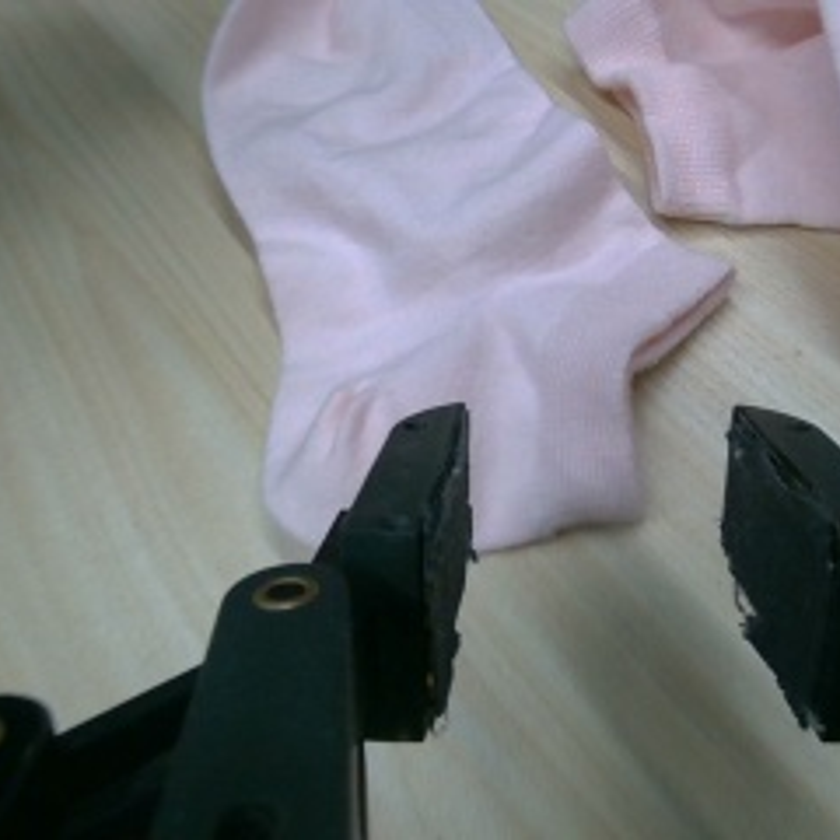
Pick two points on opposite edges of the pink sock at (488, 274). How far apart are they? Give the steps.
Actual size: about 10.0 cm
Endpoints: (267, 274), (726, 274)
Size in the image = 726 - 267 = 459 px
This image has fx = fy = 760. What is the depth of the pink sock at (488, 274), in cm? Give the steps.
Depth = focal length * actual size / size in the image = 760 * 10.0 / 459 = 16.6 cm
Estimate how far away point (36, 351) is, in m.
0.17
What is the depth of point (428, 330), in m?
0.16
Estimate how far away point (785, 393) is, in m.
0.14
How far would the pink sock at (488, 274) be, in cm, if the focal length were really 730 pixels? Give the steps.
Depth = focal length * actual size / size in the image = 730 * 10.0 / 459 = 15.9 cm
